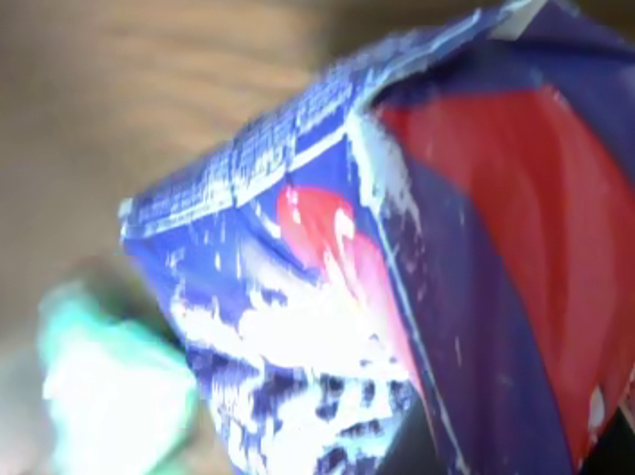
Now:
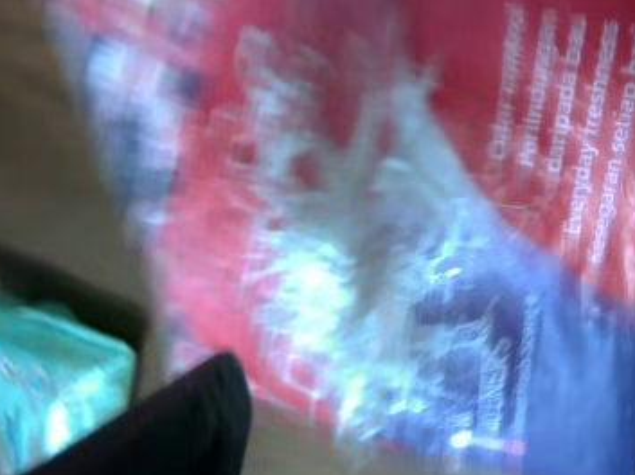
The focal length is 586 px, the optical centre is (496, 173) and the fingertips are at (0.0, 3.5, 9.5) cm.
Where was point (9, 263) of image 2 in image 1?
[113, 285]
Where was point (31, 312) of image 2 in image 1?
[119, 332]
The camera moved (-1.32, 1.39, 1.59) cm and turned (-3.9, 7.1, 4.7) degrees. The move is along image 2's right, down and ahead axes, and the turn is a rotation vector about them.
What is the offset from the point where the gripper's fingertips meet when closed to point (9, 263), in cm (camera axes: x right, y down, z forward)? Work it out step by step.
Same point in image 1: (113, 285)
Lens distortion: small
With the camera's turn undone = (113, 285) rotated by (3.9, -7.1, -4.7) degrees = (16, 289)
Disparity in y = 289 - 263 = 26 px
Pixels from centre = 289 - 173 = 116 px
Depth = (focal length * move down - pixels from centre * move ahead) / disparity = (586 * 1.39 - 116 * 1.59) / 26 = (814.54 - 184.44) / 26 = 630.1 / 26 = 24.2 cm
Right of the camera ≈ -20.4 cm
Down from the camera ≈ 3.8 cm
From the fingertips = (right, down, depth) - fingertips = (-20.4, 3.8, 24.2) - (0.0, 3.5, 9.5) = (-20.4, 0.3, 14.7) cm
If I closed now, would that point be between the fingertips? no
